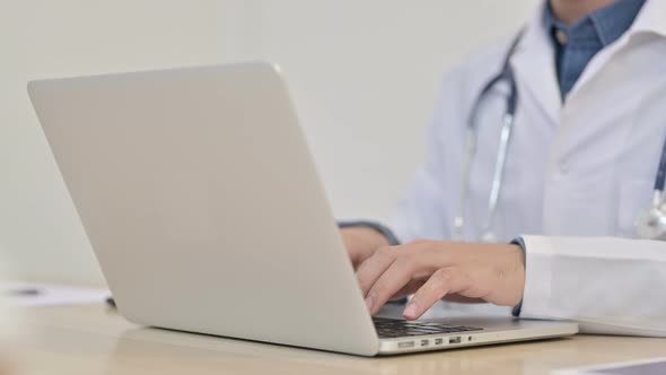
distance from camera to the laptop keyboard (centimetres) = 123.3
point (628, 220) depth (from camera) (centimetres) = 168.4
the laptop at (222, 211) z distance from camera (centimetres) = 114.4
